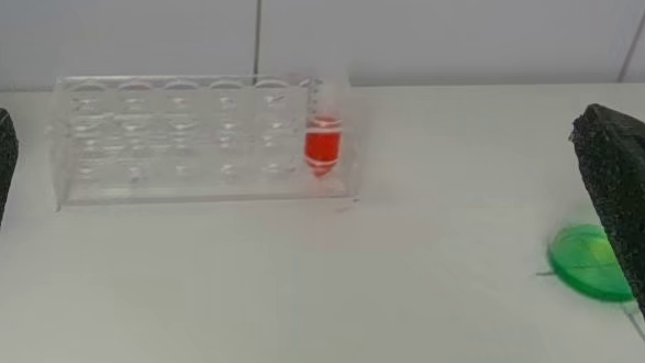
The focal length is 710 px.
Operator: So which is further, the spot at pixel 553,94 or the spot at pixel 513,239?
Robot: The spot at pixel 553,94
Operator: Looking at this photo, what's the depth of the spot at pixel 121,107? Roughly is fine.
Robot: Roughly 0.63 metres
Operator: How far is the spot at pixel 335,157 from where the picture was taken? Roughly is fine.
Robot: Roughly 0.58 metres
